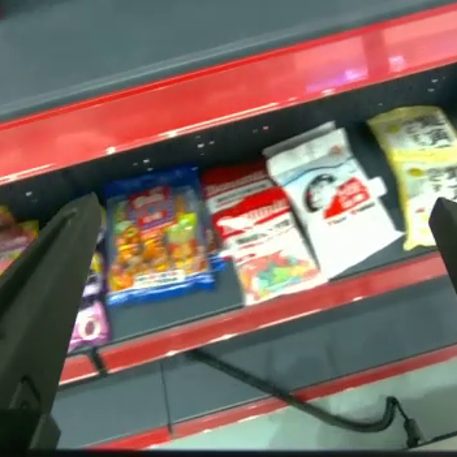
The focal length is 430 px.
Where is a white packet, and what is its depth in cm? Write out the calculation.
Position in the image: (317, 169)
Edges: (306, 142), (366, 256)
Size in the image = sqrt((366 - 306)^2 + (256 - 142)^2) = 129 px
Actual size: about 20.9 cm
Depth = focal length * actual size / size in the image = 430 * 20.9 / 129 = 69.7 cm
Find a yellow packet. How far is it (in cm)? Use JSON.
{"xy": [438, 172], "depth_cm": 69.6}
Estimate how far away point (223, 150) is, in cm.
76.9
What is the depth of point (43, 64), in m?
0.319
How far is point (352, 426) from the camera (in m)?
0.967
